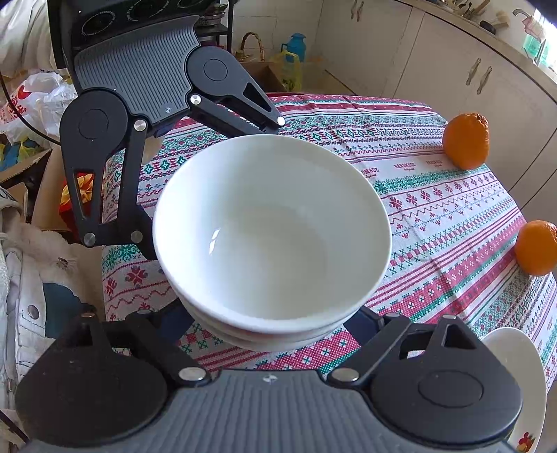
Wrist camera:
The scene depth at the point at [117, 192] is 8.5 inches.
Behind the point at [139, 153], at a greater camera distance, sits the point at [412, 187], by 5.8 inches.
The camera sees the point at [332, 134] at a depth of 11.9 inches.
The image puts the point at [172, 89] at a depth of 5.1 inches.
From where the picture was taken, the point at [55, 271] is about 9.4 inches away.
